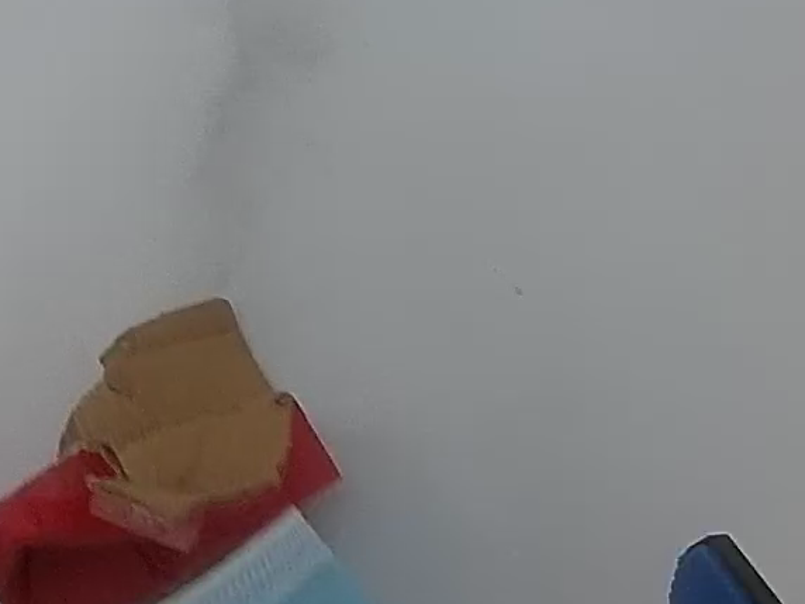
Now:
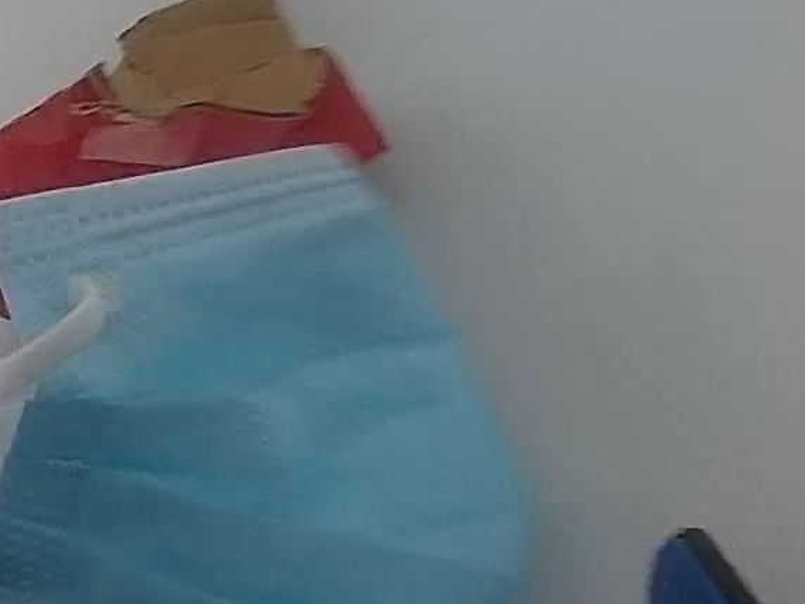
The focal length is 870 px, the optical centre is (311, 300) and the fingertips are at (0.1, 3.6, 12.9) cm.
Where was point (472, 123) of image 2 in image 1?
[407, 442]
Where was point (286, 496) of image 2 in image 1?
out of view
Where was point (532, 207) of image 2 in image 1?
[459, 519]
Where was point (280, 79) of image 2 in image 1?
[254, 434]
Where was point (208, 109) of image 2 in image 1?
[205, 497]
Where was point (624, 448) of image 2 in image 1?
out of view
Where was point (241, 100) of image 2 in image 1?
[226, 472]
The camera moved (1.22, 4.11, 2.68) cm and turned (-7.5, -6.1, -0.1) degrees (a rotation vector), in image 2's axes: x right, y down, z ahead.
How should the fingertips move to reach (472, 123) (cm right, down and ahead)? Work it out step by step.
Match in image 1: (407, 442)
Lens distortion: small
With the camera's turn undone = (407, 442) rotated by (7.5, 6.1, 0.1) degrees = (500, 328)
Shift in y = 328 − 123 = 205 px
Pixels from centre = 328 − 300 = 28 px
Depth = (focal length × move down − pixels from centre × move ahead) ÷ shift = (870 × 4.11 − 28 × 2.68) ÷ 205 = (3575.7 − 75.04) ÷ 205 = 3500.66 ÷ 205 = 17.1 cm
Right of the camera ≈ 3.3 cm
Down from the camera ≈ -3.6 cm
From the fingertips = (right, down, depth) − fingertips = (3.3, -3.6, 17.1) − (0.1, 3.6, 12.9) = (3.2, -7.2, 4.2) cm
Between the fingers? no
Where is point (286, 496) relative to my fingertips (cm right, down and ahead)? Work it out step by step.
Match in image 1: out of view, so can't triangulate
Estimated depth ≈ 11.7 cm
Right of the camera = (x − centre x) × depth ÷ focal length = (286 − 311) × 11.7 ÷ 870 = -0.3 cm
Down from the camera = (y − centre y) × depth ÷ focal length = (496 − 300) × 11.7 ÷ 870 = 2.6 cm
From the fingertips = (right, down, depth) − fingertips = (-0.3, 2.6, 11.7) − (0.1, 3.6, 12.9) = (-0.4, -1.0, -1.2) cm
Between the fingers? maybe
